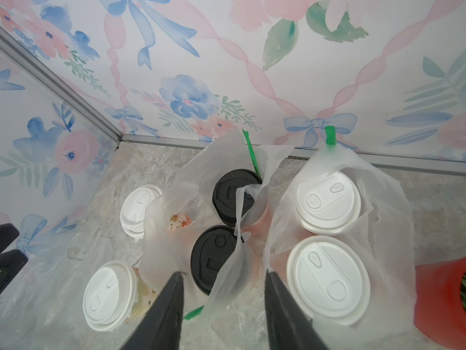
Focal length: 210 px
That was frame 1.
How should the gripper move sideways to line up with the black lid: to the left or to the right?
left

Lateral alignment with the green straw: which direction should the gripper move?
right

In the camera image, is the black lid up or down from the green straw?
down

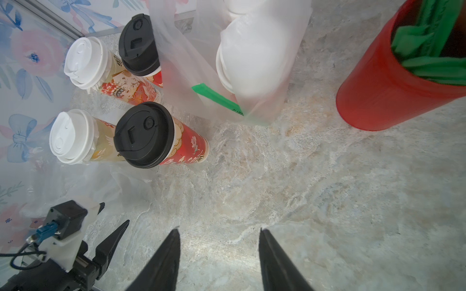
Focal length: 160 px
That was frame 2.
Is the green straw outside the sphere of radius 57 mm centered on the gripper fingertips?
Yes.

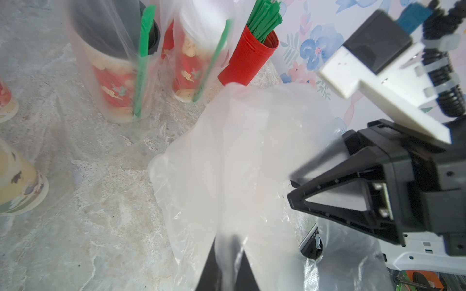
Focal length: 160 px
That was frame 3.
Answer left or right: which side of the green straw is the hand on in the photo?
right

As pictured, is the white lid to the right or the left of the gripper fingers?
left

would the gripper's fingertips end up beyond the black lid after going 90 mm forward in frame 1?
No.

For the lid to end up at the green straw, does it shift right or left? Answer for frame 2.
right

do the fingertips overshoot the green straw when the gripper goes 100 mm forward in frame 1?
No.

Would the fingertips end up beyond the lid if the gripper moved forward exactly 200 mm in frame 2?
Yes.

